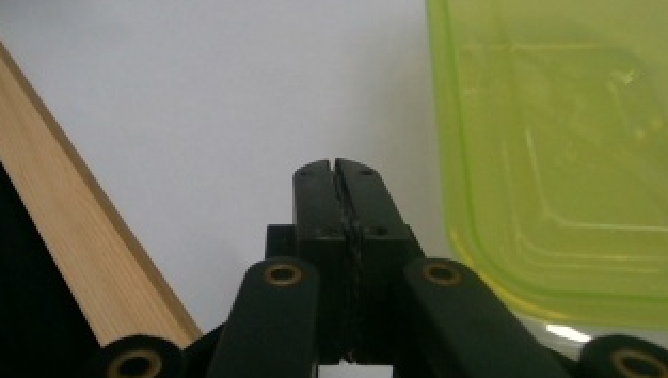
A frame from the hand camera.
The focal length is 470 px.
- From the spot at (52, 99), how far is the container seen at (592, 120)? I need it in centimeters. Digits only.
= 24.4
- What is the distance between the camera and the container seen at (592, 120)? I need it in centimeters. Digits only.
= 19.5
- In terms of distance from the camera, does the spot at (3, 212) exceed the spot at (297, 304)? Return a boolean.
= true
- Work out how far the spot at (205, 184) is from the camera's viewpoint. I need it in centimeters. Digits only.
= 19.0
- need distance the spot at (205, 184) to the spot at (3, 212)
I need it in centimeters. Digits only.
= 22.6
